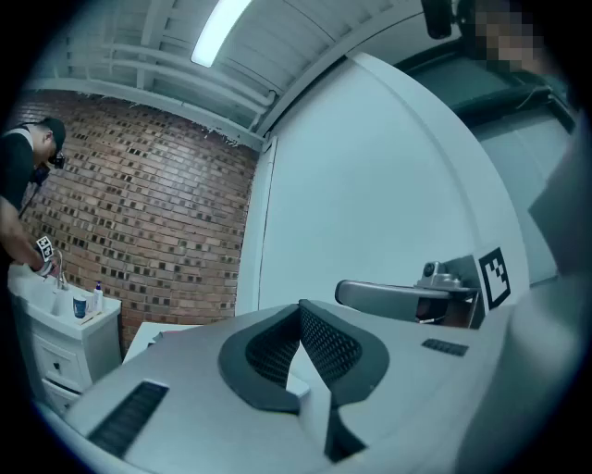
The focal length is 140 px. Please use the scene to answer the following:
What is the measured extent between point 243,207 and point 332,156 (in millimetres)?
953

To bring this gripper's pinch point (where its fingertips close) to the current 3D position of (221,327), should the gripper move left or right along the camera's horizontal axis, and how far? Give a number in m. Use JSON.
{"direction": "left", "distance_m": 0.050}

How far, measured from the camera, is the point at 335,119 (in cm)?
65.3

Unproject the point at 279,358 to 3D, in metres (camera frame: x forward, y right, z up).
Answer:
(0.077, -0.012, -0.082)

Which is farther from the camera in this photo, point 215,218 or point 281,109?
point 281,109

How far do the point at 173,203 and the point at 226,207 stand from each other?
17.22 inches

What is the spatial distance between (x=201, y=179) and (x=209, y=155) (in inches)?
11.21

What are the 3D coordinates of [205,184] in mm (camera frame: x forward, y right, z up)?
(1052, -796, 459)

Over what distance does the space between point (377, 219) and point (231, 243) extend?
1092mm

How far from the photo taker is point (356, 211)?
1.489 ft

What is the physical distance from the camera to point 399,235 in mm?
335

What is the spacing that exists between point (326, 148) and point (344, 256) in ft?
1.864

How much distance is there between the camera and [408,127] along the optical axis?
34.2 cm

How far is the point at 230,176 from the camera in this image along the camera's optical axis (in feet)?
4.033

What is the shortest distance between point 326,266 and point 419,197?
0.369 meters

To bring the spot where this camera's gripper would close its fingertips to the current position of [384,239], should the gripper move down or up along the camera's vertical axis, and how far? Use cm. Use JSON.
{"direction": "up", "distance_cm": 4.7}

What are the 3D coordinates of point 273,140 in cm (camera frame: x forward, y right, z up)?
(117.9, -22.8, 93.6)

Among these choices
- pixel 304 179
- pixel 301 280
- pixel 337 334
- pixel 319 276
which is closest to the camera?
pixel 337 334

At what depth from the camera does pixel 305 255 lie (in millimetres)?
582

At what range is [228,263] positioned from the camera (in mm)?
1068

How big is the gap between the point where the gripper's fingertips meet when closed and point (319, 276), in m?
0.412

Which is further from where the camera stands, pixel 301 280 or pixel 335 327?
pixel 301 280

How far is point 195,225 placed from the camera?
95.0cm

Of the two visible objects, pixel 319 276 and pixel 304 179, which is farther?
pixel 304 179

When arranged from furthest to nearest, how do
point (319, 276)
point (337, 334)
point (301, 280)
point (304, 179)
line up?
point (304, 179) → point (301, 280) → point (319, 276) → point (337, 334)

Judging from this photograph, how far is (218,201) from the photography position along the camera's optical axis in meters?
1.113

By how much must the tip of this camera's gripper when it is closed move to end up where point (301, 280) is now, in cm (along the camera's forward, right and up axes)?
(45.5, 0.9, -12.9)
